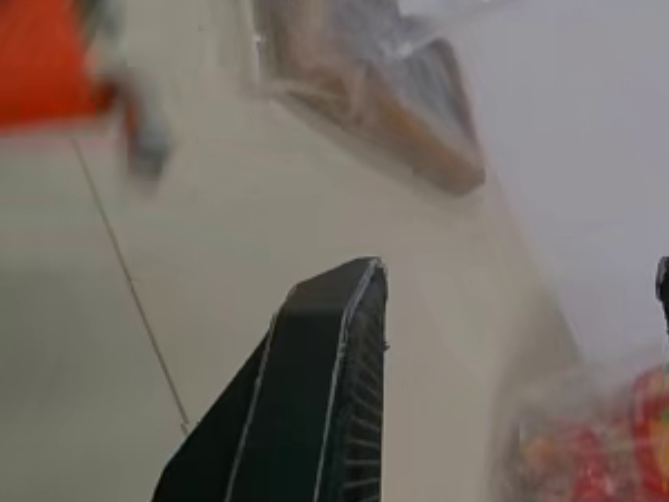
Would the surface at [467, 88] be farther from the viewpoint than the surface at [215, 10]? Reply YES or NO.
YES

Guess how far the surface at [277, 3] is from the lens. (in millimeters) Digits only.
424

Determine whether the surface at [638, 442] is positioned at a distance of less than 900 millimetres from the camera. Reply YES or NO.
YES

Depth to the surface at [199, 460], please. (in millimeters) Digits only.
68

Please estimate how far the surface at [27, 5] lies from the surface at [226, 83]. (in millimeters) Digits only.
271

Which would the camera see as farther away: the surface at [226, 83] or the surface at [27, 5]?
surface at [226, 83]

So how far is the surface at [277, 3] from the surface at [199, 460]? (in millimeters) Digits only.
381

